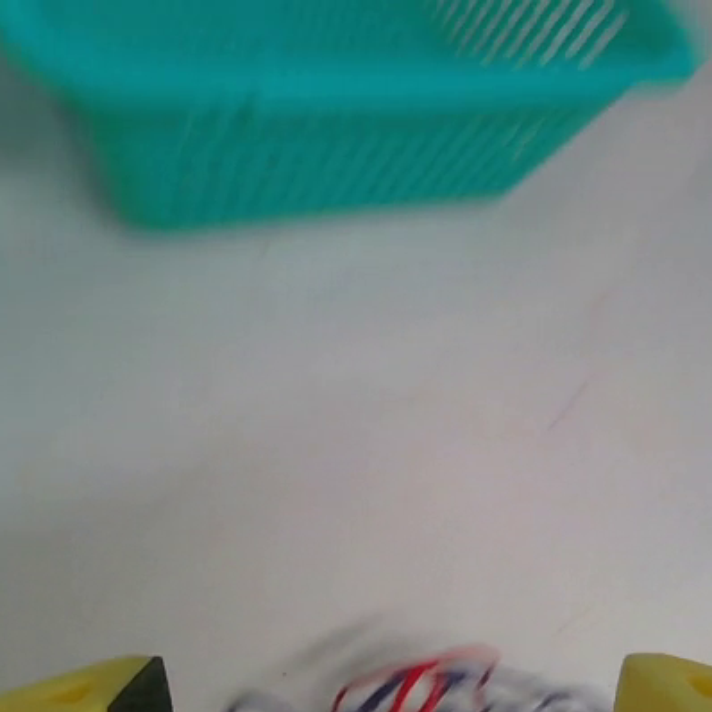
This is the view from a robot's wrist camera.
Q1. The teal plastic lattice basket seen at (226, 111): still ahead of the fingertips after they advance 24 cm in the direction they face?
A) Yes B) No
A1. B

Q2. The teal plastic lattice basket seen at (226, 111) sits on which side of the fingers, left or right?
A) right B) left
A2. B

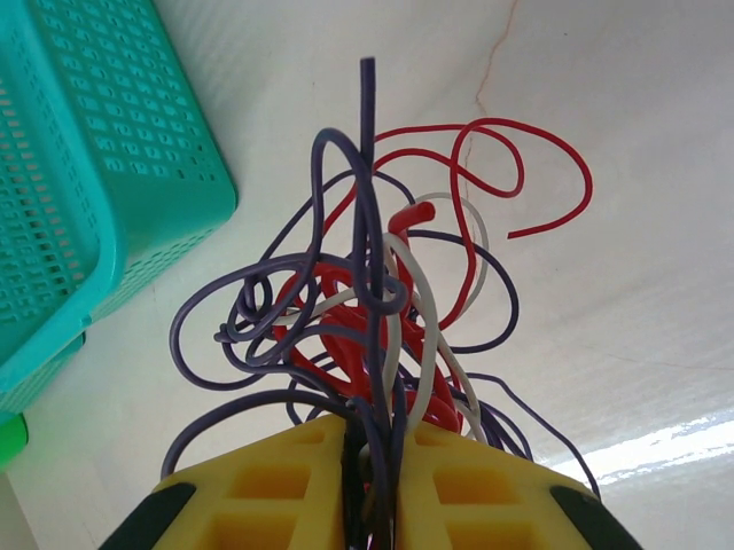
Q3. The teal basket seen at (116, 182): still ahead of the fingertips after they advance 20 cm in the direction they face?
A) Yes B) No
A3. B

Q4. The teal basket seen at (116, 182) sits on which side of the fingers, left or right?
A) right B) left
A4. B

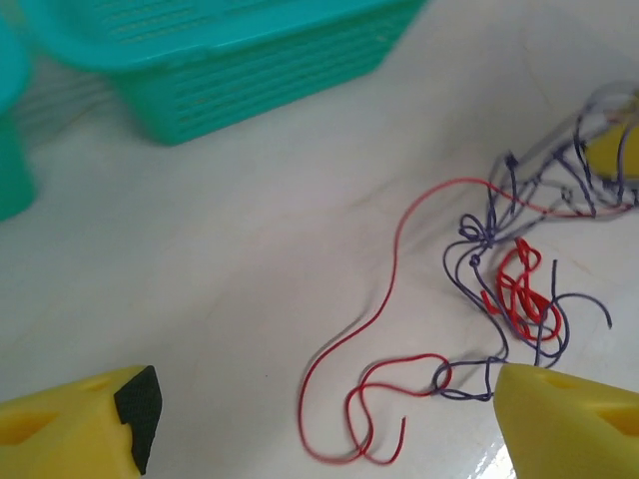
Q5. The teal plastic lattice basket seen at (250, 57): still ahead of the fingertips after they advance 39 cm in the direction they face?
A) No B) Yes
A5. A

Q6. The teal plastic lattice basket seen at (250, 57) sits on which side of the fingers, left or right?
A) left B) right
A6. A

